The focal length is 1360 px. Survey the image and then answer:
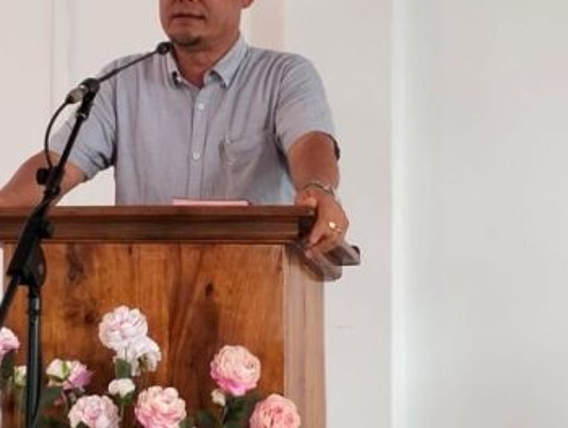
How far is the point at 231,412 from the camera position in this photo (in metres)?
2.17

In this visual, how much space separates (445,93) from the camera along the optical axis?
415 cm

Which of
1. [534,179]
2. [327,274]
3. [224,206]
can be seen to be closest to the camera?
[224,206]

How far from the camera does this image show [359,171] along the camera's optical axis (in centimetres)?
405

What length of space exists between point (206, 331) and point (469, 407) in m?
2.00

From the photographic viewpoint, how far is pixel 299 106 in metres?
2.83

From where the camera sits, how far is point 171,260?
2304 millimetres

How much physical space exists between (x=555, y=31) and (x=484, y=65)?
0.77 ft

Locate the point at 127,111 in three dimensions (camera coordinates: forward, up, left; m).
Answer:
(2.99, 0.23, 0.35)

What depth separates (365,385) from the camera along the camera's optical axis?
13.3 feet

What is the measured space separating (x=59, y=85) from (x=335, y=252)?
1.98 meters

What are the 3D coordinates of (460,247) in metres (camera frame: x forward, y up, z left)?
(4.14, -0.10, -0.53)

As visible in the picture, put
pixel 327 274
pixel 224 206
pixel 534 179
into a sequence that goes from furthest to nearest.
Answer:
pixel 534 179
pixel 327 274
pixel 224 206

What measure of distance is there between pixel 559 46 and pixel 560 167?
0.37 metres

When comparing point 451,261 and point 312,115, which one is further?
point 451,261

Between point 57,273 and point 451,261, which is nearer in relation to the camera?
point 57,273

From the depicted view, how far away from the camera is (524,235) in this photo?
4.11m

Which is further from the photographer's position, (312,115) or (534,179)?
(534,179)

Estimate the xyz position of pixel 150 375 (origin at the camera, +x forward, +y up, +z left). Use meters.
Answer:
(2.28, -0.27, 0.22)

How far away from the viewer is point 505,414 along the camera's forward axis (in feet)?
13.5

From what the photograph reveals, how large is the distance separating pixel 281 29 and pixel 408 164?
563mm

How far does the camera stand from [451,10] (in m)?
4.15

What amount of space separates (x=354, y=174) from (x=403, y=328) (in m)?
0.50
